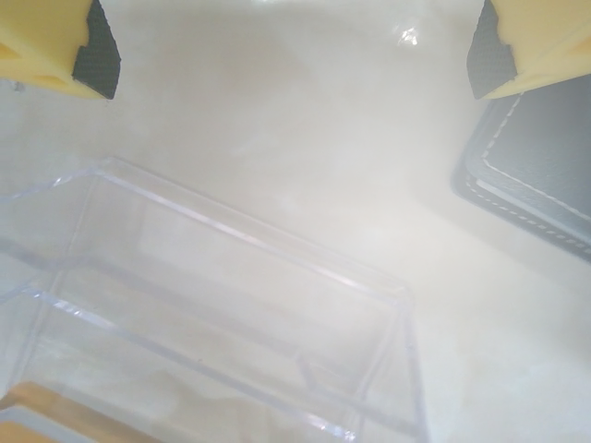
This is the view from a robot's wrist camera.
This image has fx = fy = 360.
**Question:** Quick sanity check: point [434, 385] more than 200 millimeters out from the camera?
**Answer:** no

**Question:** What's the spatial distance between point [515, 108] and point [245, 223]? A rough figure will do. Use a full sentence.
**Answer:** The real-world distance between point [515, 108] and point [245, 223] is approximately 80 millimeters.

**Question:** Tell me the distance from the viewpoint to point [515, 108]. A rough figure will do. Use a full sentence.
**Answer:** Seen from the camera, point [515, 108] lies at a depth of 91 millimeters.

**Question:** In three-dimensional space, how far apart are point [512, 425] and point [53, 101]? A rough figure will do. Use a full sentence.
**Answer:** Measured point to point, point [512, 425] and point [53, 101] are 175 millimeters apart.

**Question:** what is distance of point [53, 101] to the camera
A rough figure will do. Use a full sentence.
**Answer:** In this image, the depth of point [53, 101] is roughly 114 millimeters.

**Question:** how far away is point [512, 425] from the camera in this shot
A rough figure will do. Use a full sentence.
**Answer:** The distance between the lens and point [512, 425] is 110 millimeters.

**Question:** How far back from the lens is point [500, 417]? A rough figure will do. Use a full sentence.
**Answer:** In this image, the depth of point [500, 417] is roughly 110 millimeters.

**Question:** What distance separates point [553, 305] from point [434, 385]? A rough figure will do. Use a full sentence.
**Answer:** The direct distance between point [553, 305] and point [434, 385] works out to 43 millimeters.

